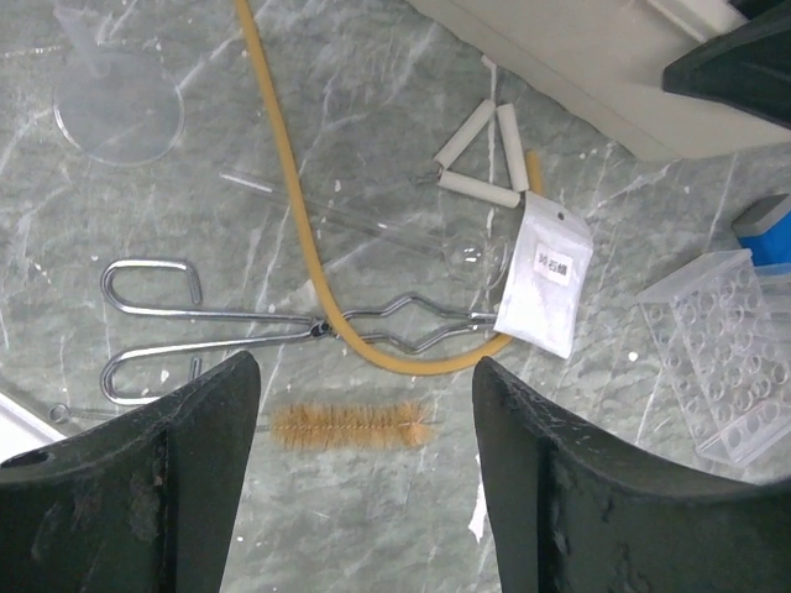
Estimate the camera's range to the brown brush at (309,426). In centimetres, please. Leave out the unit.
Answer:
29.7
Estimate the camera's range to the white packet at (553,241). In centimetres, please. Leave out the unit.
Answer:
34.1
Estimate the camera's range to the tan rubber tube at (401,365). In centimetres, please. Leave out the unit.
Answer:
32.3
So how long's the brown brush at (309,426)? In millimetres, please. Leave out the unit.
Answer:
91
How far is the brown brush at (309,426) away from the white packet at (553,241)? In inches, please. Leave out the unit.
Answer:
7.4
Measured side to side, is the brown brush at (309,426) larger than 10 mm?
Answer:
yes
